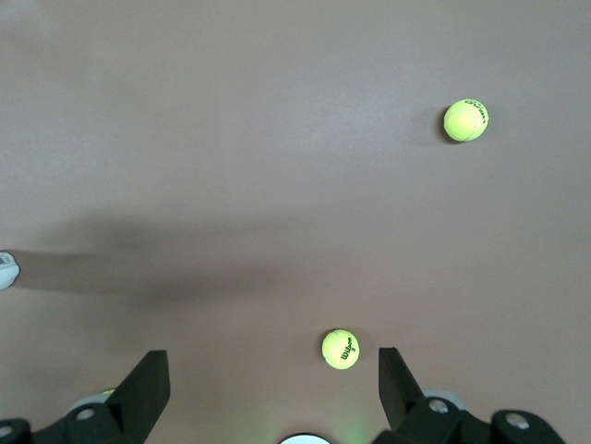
Distance of the surface at (110, 177) relative to the surface at (164, 48)? [inches]
=> 9.8
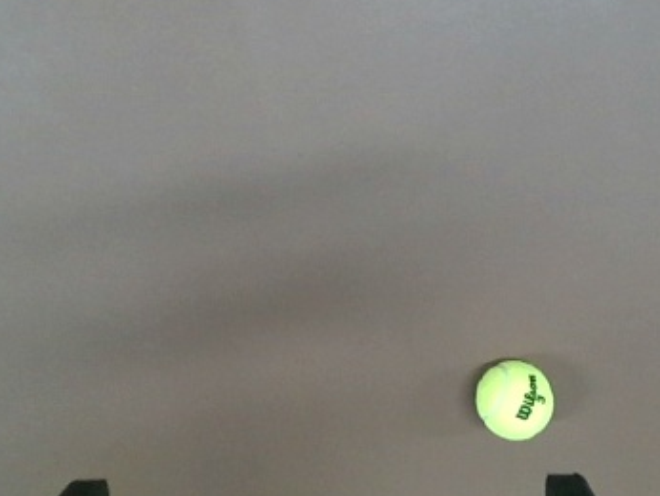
Distance of the surface at (506, 319) relative to the surface at (472, 336)? [inches]
=> 1.4
